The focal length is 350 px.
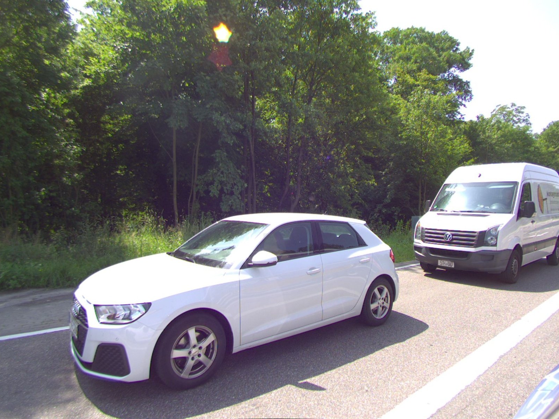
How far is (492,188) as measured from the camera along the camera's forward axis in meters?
9.13

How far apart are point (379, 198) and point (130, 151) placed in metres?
20.4

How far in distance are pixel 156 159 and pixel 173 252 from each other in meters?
13.8

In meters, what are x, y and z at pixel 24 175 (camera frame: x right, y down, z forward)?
(-7.55, -0.96, 10.21)

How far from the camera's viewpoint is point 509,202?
8.06 meters

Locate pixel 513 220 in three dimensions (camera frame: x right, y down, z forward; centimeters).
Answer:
(470, 21, 698)

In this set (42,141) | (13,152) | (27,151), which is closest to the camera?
(13,152)

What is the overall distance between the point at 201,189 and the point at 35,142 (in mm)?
5464

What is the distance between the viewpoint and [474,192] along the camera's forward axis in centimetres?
1020

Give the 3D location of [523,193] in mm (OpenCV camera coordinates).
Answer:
(5188, -328, 7381)

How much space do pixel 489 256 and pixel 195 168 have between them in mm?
10636

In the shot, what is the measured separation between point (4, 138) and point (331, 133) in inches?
556

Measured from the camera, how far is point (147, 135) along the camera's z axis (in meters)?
16.2

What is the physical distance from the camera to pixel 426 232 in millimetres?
7584

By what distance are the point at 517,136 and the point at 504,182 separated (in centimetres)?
4789

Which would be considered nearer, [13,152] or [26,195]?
[13,152]

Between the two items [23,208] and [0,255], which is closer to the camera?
[0,255]

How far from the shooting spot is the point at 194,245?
4.32m

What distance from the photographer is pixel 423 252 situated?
7.72 m

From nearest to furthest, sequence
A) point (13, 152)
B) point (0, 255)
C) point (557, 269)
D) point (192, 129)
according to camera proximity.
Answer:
point (0, 255), point (557, 269), point (13, 152), point (192, 129)

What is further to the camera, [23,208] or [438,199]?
[23,208]

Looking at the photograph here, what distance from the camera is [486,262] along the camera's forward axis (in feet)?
22.2

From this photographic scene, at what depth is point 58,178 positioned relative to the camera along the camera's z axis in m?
11.8
